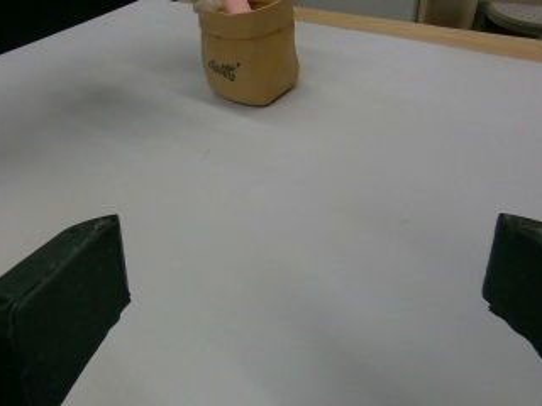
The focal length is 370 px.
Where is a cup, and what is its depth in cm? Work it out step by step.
Position in the image: (248, 51)
Edge pixels: (202, 53), (295, 53)
Size in pixels = 295 - 202 = 93 px
Actual size: about 7.7 cm
Depth = focal length * actual size / size in pixels = 370 * 7.7 / 93 = 30.6 cm
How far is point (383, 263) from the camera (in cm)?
18.5
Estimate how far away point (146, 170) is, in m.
0.27
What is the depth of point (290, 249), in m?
0.20
